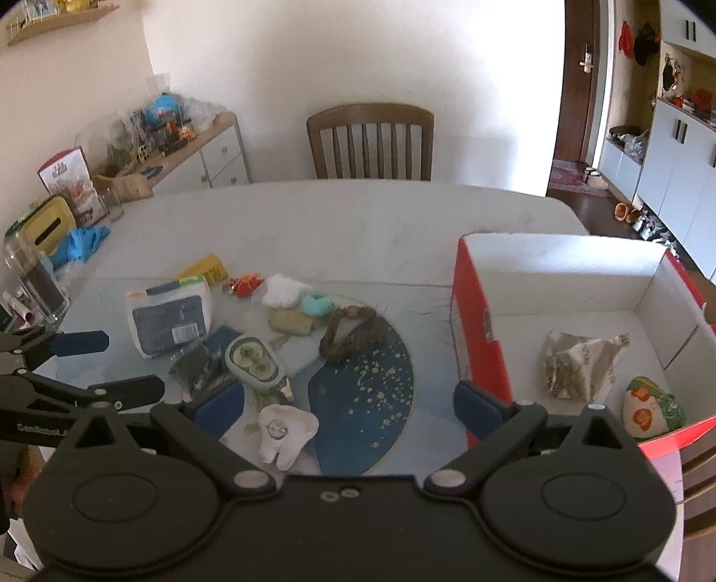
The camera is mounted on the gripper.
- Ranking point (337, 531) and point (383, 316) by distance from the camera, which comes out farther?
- point (383, 316)
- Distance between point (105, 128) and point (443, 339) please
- 113.0 centimeters
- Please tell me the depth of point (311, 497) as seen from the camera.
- 5.3 centimeters
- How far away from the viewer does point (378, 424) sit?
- 27.0 centimeters
